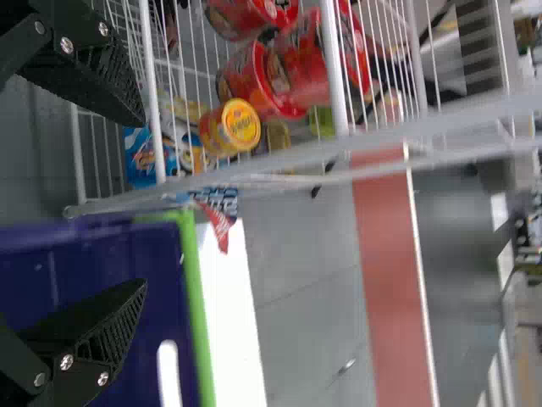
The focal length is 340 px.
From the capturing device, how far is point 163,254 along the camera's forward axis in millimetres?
320

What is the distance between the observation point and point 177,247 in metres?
0.31

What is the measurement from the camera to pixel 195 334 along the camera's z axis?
12.21 inches

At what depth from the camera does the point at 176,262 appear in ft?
1.02

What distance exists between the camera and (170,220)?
0.985ft
